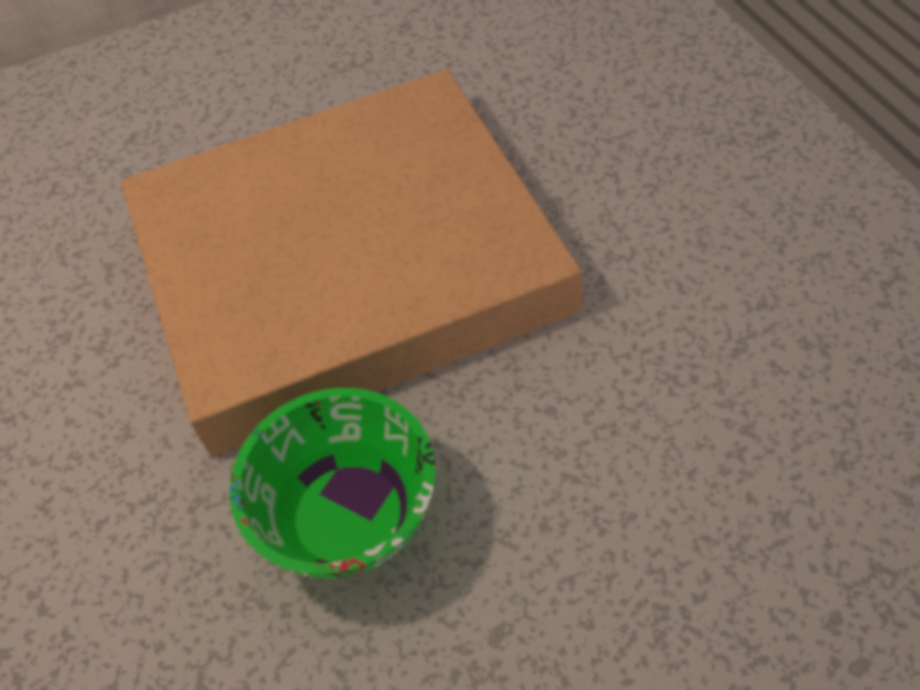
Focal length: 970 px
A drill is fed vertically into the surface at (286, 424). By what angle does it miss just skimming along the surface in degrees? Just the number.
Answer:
16
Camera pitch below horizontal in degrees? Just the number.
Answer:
54
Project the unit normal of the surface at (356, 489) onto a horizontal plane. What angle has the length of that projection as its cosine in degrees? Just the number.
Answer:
90
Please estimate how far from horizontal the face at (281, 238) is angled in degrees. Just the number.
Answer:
0
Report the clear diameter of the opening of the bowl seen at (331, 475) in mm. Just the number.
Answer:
77
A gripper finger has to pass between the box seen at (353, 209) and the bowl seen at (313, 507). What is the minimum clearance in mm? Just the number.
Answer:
16
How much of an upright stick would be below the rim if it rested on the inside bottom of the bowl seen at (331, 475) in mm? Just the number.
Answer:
36
